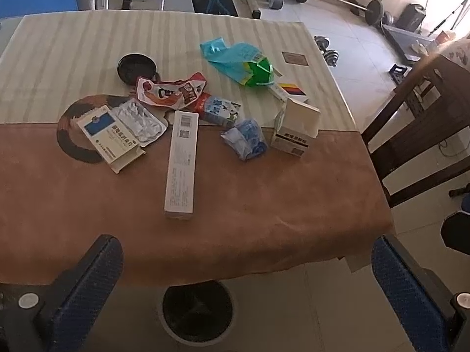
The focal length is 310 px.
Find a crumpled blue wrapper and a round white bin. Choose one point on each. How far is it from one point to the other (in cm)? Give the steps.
Crumpled blue wrapper: at (246, 138), depth ≈ 60.7 cm
Round white bin: at (196, 311), depth ≈ 100.1 cm
Difference in the image plane ≈ 64.9 cm
Depth difference = 100.1 − 60.7 = 39.4 cm
Distance = √(difference in the image plane² + depth difference²) = √(64.9² + 39.4²) = 75.9 cm
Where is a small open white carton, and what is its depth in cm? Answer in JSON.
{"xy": [297, 126], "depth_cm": 60.8}
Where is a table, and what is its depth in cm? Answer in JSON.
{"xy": [56, 208], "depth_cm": 44.7}
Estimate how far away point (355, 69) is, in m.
2.224
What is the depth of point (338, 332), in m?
1.124
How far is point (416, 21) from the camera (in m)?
2.943
